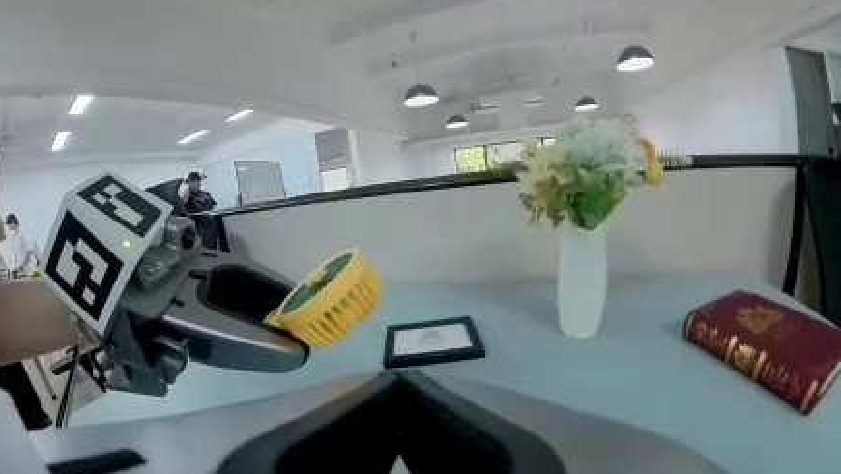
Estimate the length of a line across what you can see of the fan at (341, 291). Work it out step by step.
Physical span ~ 7.0 cm
Edges: (292, 336), (370, 266)
Span in pixels = sqrt((370 - 292)**2 + (336 - 266)**2) = 105 px
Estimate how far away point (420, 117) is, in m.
5.905
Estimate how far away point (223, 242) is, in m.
1.008
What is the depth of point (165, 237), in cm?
17.9
